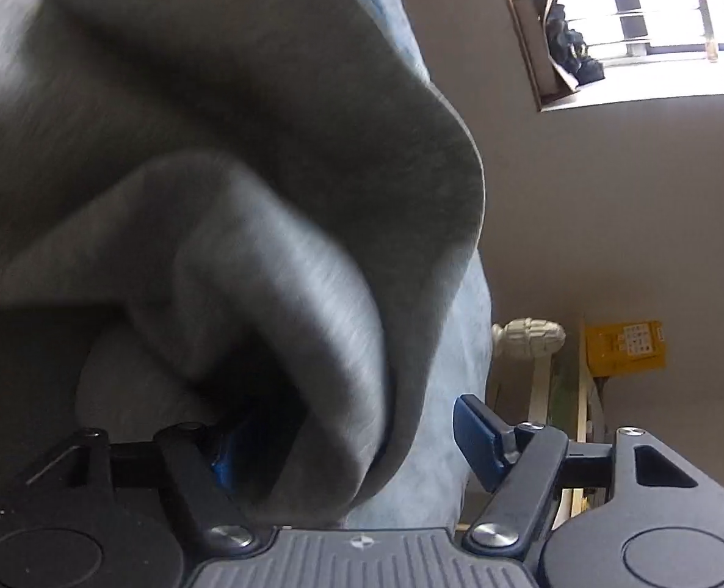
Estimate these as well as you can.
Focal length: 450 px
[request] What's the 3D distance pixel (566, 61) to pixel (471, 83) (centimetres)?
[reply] Measured point to point, pixel (566, 61) and pixel (471, 83) are 39.2 centimetres apart.
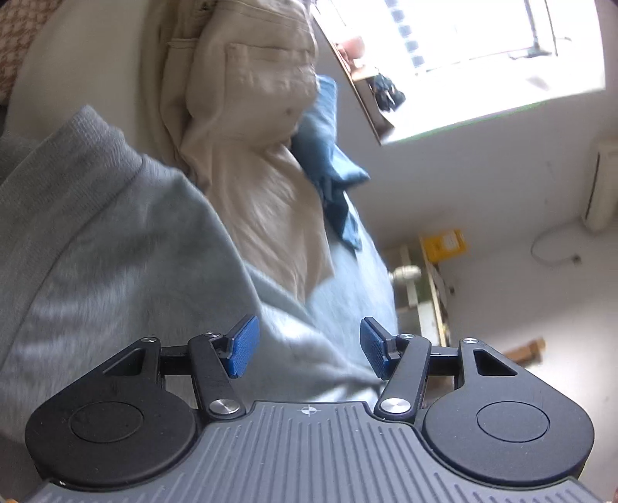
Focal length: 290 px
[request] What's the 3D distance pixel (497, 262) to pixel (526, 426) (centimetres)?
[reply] Measured point to point, pixel (497, 262) and pixel (526, 426) are 245.3 centimetres apart.
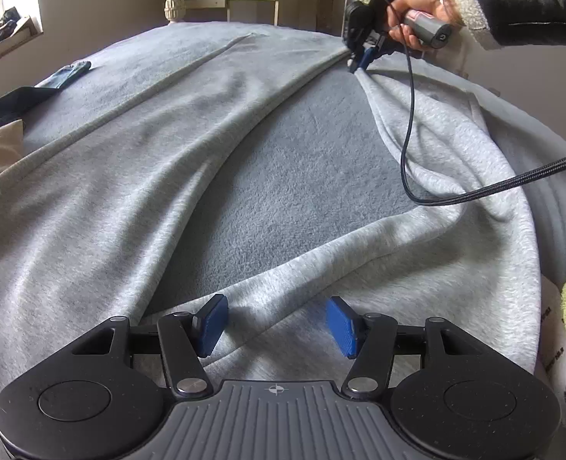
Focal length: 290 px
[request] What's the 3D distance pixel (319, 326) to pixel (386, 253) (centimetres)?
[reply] Measured point to point, pixel (319, 326) and pixel (386, 253) are 7.3 centimetres apart.
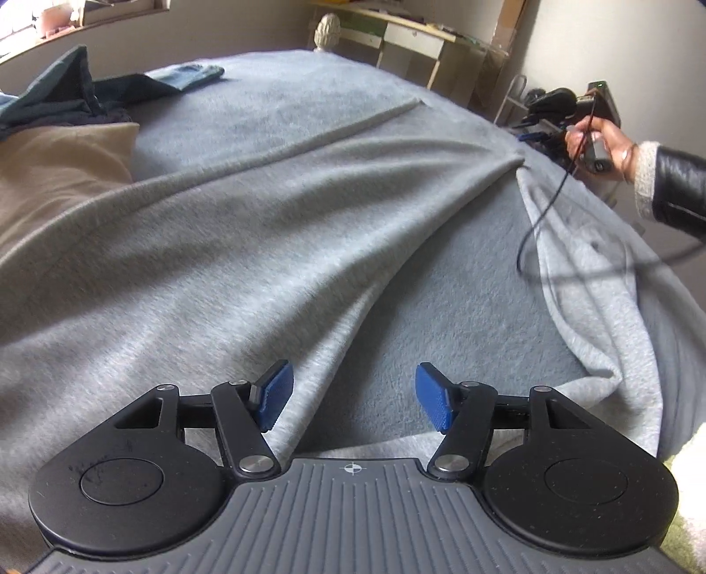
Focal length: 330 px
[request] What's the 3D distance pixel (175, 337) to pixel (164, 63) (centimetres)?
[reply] Measured point to point, pixel (175, 337) and pixel (164, 63) are 145.4 centimetres apart.
